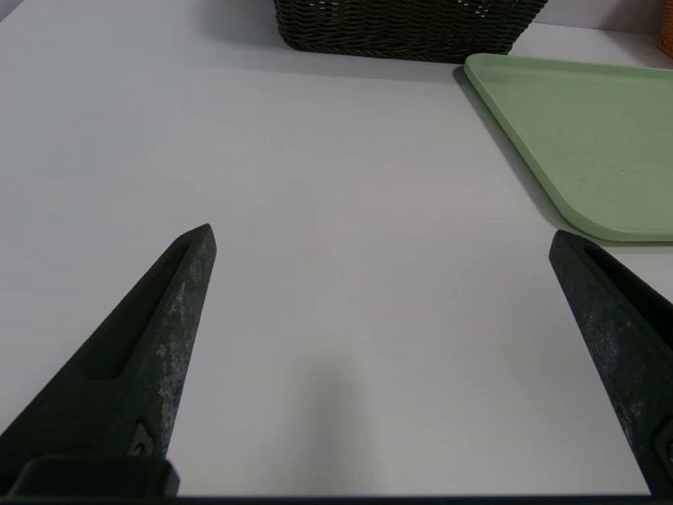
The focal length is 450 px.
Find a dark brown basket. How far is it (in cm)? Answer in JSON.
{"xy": [432, 30], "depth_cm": 42.9}
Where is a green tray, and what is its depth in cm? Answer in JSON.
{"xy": [657, 148], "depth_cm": 37.9}
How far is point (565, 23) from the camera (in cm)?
60.3
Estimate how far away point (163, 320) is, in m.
0.086
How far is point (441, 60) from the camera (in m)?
0.459
